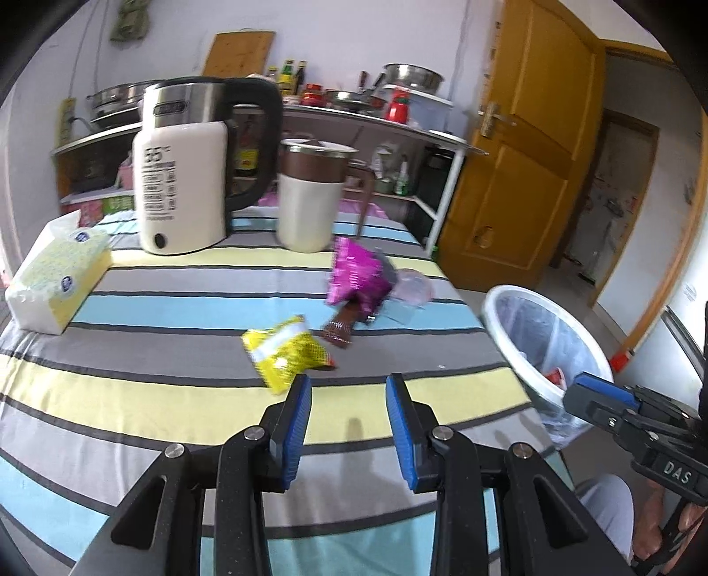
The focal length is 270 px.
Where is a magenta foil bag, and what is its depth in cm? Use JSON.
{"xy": [357, 277], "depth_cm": 22.9}
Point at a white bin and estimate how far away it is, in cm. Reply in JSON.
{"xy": [522, 321], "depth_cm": 41.0}
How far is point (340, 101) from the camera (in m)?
0.769
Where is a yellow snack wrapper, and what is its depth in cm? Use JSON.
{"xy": [283, 351], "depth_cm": 18.0}
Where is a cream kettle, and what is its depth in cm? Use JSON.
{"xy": [185, 142], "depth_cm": 21.3}
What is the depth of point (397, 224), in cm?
49.0
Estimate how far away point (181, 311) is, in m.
0.216
